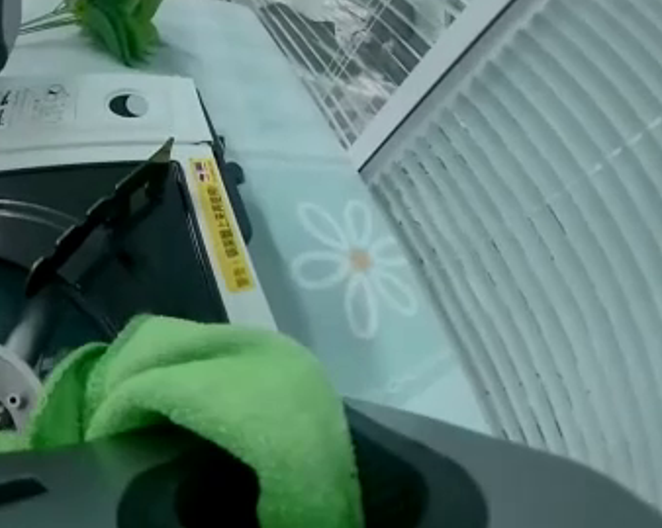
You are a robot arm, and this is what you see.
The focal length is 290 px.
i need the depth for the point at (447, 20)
25.4 cm
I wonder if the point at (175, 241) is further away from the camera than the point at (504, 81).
No
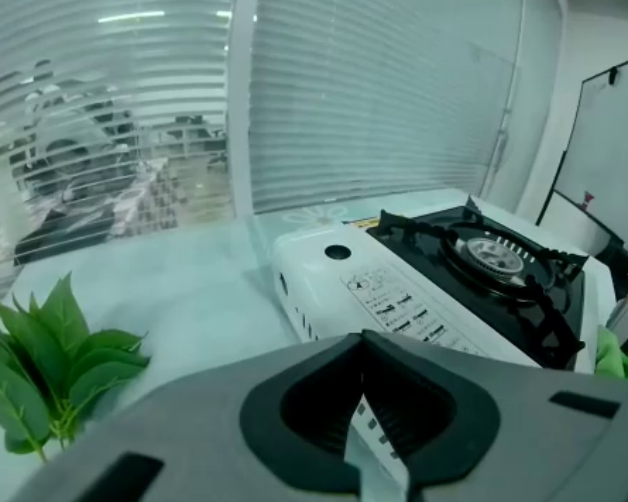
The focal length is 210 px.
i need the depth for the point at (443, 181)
66.7 cm
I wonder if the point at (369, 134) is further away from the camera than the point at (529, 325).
Yes
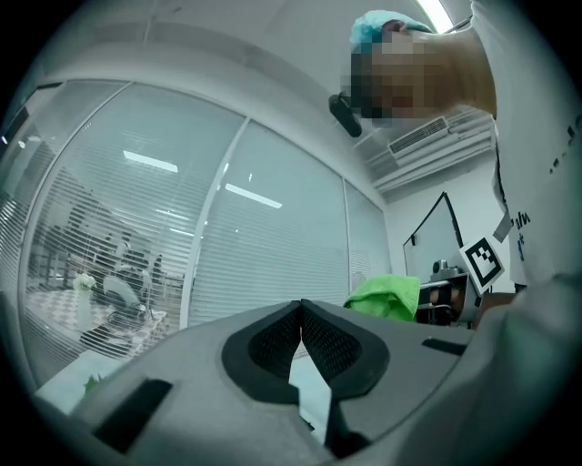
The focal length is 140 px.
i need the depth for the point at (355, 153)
185.0 cm
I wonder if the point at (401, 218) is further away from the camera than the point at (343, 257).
Yes
